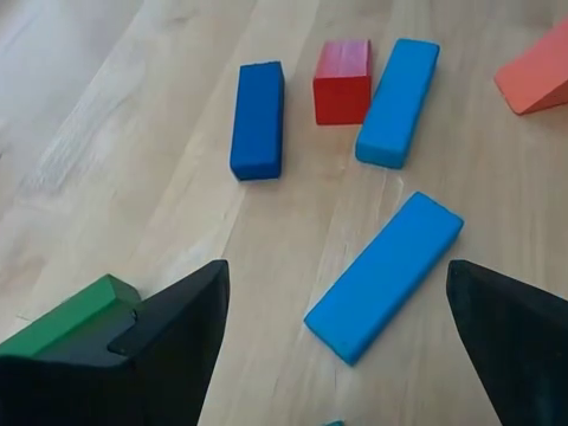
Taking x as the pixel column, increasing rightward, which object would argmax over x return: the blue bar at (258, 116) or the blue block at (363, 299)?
The blue block
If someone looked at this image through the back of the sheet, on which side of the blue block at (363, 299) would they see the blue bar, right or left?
Right
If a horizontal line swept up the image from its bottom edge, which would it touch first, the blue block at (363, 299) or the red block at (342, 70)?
The blue block
